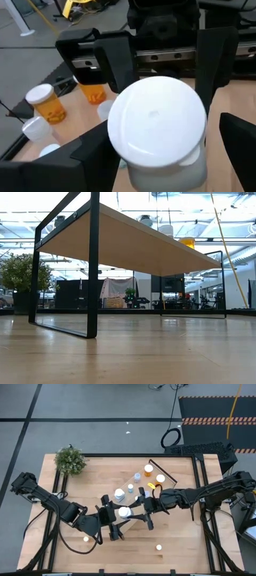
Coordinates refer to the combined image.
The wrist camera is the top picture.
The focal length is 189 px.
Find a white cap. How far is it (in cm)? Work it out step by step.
Position in the image: (156, 119)
Edges: (107, 121), (205, 121)
Span in the image = 205 - 107 = 98 px
Real span ≈ 4.0 cm
Distance = focal length * real span / span in the image = 189 * 4.0 / 98 = 7.7 cm
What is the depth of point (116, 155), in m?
0.091
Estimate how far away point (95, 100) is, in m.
0.374
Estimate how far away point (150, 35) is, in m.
0.164
